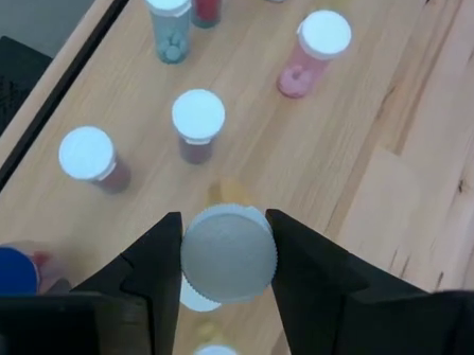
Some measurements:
If this photo were flipped top to bottom, would the white cap seen at x=325, y=31 appear to the right or left of the small white-capped bottle seen at x=91, y=163?
[a] left [b] right
b
A lid slides in horizontally and hides the small white-capped bottle seen at x=91, y=163 only after hiding the white cap seen at x=325, y=31. From which side of the image does it enter: left or right?
[a] left [b] right
b
